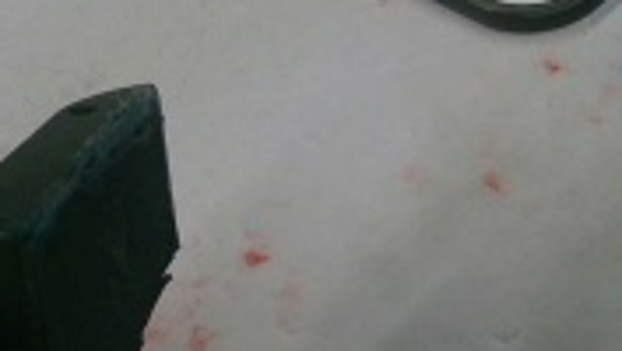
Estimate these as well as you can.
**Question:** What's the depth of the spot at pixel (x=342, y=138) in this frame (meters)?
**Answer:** 0.152 m.

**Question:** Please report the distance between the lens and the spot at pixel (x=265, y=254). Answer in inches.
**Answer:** 5.6 in.

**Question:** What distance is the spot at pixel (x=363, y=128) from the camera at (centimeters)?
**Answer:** 15.2 cm.

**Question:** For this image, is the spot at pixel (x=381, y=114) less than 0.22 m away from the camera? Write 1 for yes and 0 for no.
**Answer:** 1

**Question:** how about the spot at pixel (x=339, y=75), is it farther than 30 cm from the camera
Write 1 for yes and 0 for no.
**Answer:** 0

